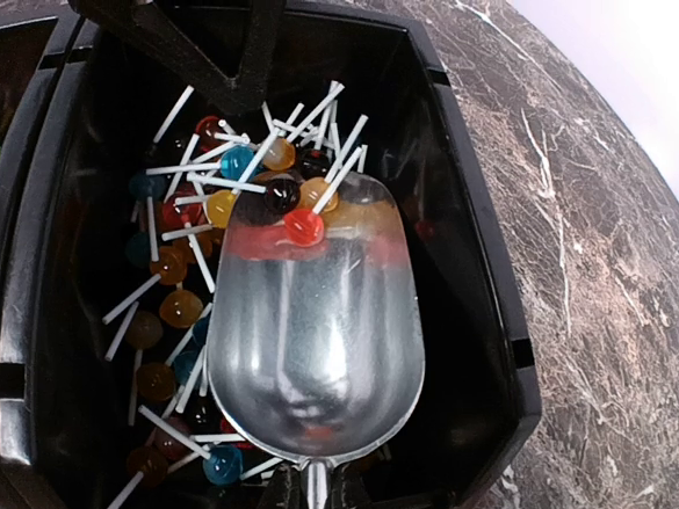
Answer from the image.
1. How far is the metal scoop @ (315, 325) from the end effector fingertips (centimeters)? Round it. Format: JSON
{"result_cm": 4}
2. what's the forward distance to the red lollipop from the fingertips along the approach axis
Give it in centimeters. Round it. Format: JSON
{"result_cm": 6}
3. how much do we translate the arm in the plane perpendicular to the gripper's axis to target the red lollipop
Give it in centimeters. Round it. Format: JSON Count right and down as positive.
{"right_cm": 0, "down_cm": -5}
